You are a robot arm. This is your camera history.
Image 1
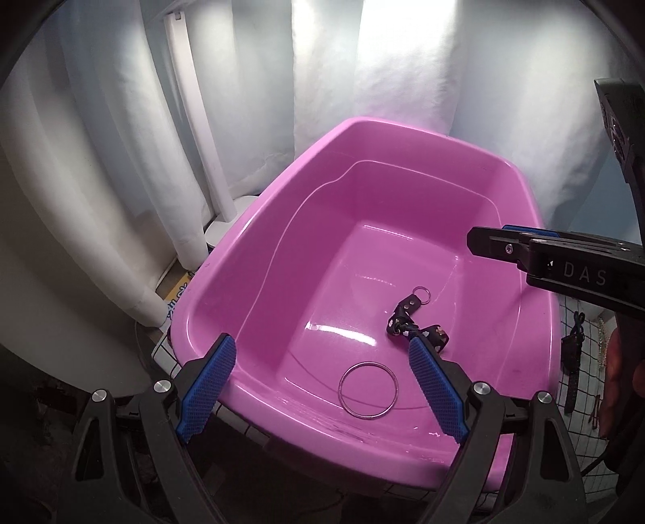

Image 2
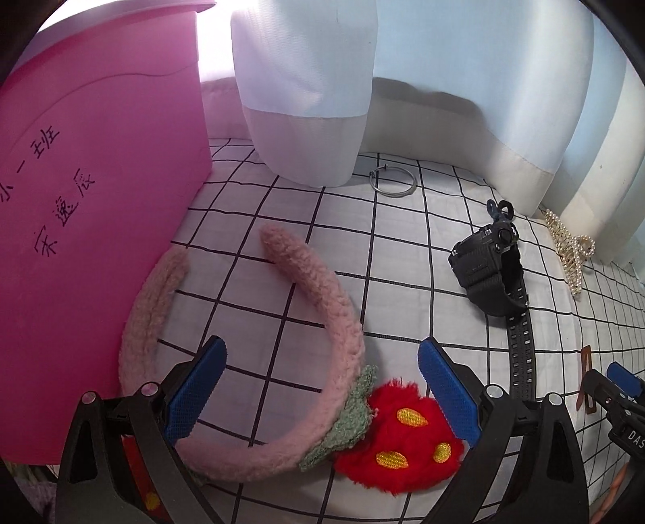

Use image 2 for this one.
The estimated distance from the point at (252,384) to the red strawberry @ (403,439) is 8.7cm.
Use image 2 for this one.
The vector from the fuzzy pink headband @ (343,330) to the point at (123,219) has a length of 14.1cm.
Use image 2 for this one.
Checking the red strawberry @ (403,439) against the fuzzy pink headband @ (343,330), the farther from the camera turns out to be the fuzzy pink headband.
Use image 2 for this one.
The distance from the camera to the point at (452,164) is 25.2cm.
